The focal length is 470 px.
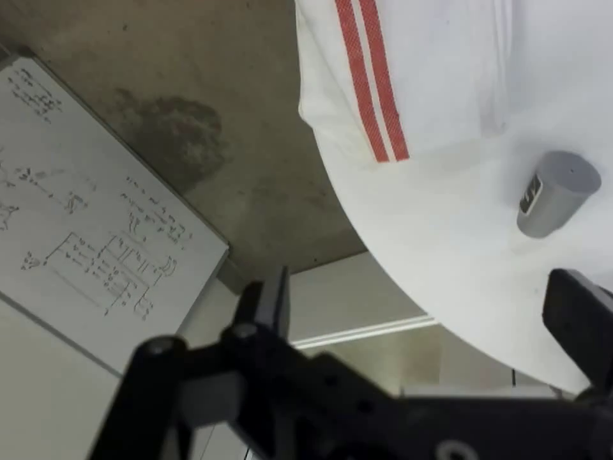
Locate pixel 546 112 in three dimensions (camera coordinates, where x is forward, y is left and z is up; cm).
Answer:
(35.5, -18.6, 9.1)

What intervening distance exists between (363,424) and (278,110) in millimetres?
1255

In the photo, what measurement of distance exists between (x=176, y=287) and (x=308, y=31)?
1.42 meters

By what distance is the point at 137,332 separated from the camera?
1502 millimetres

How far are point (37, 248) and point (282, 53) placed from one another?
0.85m

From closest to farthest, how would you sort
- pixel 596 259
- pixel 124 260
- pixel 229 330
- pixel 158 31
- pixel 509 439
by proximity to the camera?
pixel 509 439, pixel 229 330, pixel 596 259, pixel 158 31, pixel 124 260

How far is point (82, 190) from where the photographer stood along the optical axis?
143.5 centimetres

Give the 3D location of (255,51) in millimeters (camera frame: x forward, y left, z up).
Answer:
(1175, 127, 445)

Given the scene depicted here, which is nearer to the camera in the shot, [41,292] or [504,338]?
[504,338]

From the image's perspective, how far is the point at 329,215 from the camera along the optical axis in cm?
149.9

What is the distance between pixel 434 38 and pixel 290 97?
98.7 cm

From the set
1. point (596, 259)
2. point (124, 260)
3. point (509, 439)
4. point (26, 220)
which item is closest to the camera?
point (509, 439)

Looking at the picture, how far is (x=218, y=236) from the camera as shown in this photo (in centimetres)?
178.4

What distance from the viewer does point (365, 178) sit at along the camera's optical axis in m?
0.45

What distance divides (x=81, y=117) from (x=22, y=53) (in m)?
0.22

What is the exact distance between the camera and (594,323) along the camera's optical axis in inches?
5.10

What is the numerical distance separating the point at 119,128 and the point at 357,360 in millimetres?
1031

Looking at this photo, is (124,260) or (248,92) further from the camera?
(124,260)

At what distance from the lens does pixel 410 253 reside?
0.51 meters

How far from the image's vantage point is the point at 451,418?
0.282 feet

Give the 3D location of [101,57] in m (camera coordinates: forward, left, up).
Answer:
(1.325, 0.567, 0.479)

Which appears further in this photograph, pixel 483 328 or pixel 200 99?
pixel 200 99

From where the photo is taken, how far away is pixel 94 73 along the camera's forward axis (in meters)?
1.37
